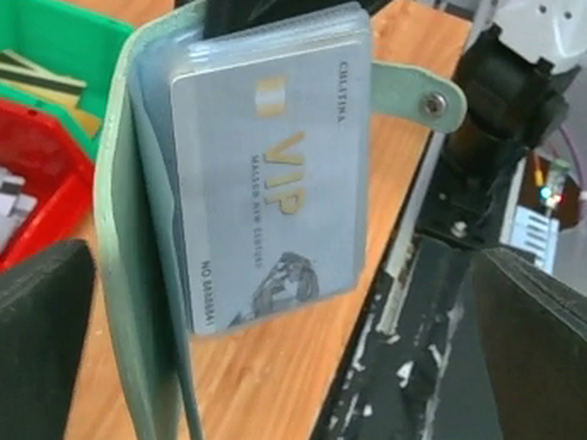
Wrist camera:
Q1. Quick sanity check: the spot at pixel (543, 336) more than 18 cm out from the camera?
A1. No.

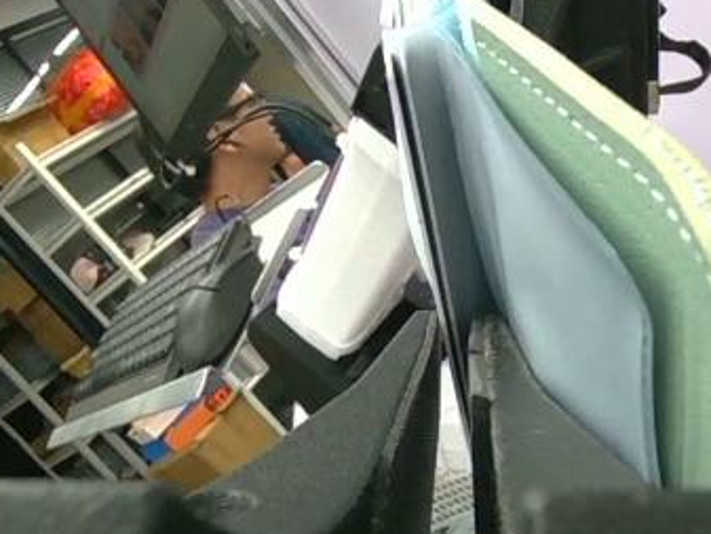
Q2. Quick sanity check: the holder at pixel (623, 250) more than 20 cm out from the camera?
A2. No.

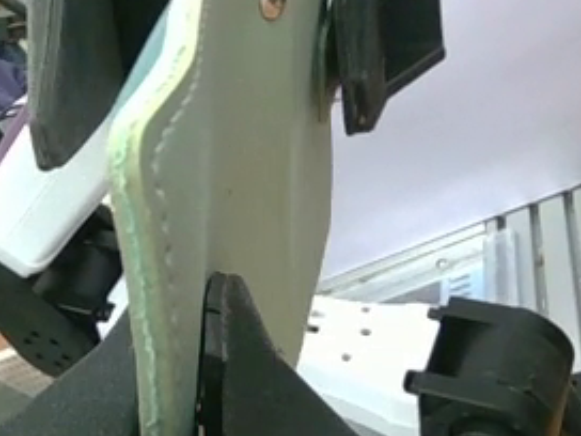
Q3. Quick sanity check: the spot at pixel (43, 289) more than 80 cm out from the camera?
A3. No.

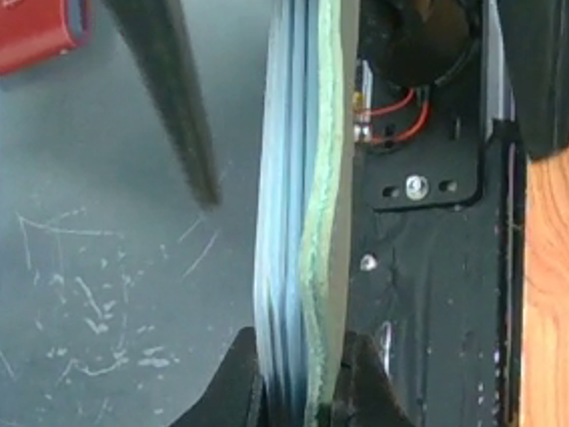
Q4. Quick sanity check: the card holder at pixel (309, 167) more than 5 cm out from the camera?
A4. Yes.

